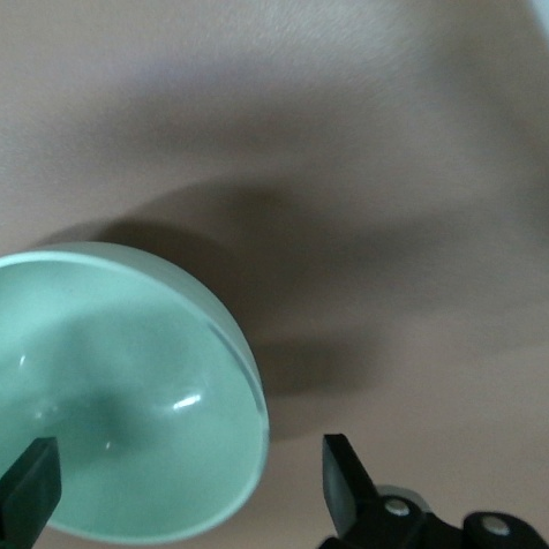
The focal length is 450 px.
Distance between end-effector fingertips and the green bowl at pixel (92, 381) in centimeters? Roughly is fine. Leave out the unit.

8

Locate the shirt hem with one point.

shirt hem not visible

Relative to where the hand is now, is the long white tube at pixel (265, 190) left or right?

not in frame

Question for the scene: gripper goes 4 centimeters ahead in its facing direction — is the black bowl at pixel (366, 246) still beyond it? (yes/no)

can't see any black bowl

